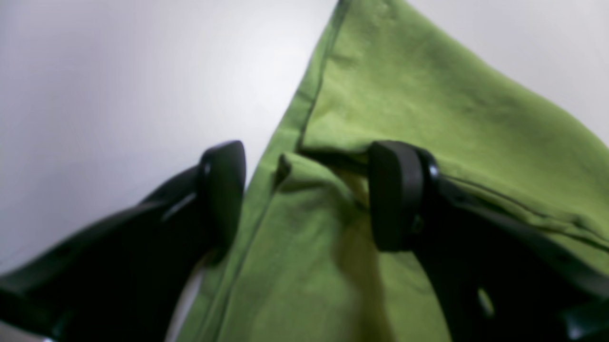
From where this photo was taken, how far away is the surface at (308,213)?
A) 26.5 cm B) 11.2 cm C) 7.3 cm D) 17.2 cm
B)
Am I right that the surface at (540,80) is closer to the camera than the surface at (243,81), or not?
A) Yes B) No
B)
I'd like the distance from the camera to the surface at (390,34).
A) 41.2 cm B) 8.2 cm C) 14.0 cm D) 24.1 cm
C)
